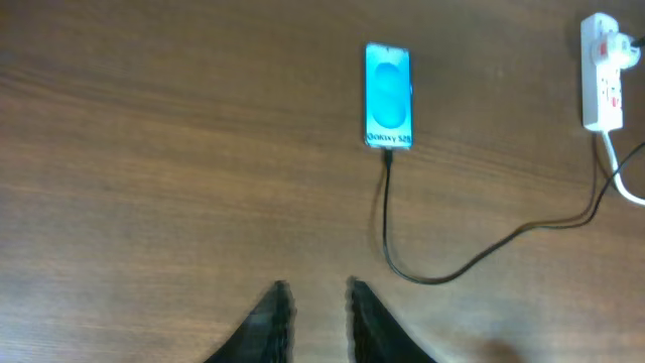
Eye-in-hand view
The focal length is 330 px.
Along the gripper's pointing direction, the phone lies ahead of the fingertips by 396 mm.
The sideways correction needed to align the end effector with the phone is 90 mm to the right.
